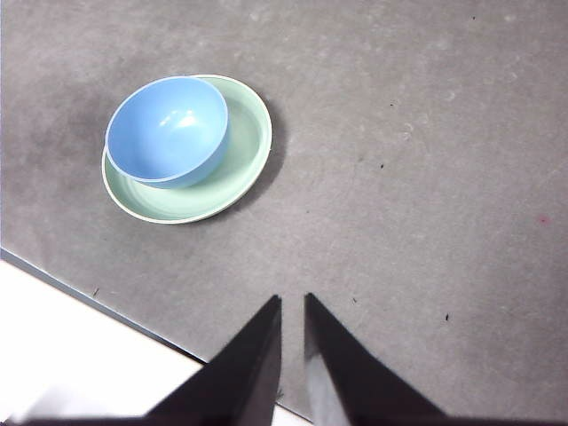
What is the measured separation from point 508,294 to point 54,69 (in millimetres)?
637

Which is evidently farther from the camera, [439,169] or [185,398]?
[439,169]

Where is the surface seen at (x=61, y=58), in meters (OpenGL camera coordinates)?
(-0.333, 0.224, -0.584)

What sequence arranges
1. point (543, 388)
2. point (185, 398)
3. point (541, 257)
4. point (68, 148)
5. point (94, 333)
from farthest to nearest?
point (68, 148) → point (94, 333) → point (541, 257) → point (543, 388) → point (185, 398)

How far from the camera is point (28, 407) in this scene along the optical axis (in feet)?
1.24

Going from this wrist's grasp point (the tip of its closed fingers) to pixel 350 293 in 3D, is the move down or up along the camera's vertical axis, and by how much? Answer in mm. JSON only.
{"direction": "down", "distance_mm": 48}

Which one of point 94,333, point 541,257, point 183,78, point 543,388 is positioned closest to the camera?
point 543,388

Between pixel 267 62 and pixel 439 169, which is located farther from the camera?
pixel 267 62

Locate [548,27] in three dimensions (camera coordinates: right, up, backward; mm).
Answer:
(305, 220, -474)

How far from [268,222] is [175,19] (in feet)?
1.18

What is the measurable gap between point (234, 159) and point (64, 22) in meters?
0.41

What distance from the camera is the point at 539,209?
15.16 inches

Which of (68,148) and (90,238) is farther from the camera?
(68,148)

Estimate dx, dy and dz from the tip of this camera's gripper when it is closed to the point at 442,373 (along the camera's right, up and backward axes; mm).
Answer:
(126, -107, -216)

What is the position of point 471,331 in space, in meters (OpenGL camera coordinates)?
(0.157, -0.104, -0.349)

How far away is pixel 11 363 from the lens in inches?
15.72

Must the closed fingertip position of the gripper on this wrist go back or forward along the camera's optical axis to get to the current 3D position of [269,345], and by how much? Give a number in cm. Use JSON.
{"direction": "back", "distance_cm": 3.2}

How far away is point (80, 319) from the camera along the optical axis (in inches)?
16.09

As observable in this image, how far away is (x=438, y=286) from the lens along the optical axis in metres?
0.37

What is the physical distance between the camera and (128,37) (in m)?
0.58

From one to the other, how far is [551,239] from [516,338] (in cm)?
10.0

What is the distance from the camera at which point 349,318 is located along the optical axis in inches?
14.53

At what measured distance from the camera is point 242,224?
16.71 inches

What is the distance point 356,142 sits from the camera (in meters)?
0.45

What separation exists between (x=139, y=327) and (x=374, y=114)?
13.33 inches

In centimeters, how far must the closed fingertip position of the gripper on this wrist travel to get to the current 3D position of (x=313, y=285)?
26.7

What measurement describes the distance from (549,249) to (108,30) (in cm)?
63.1
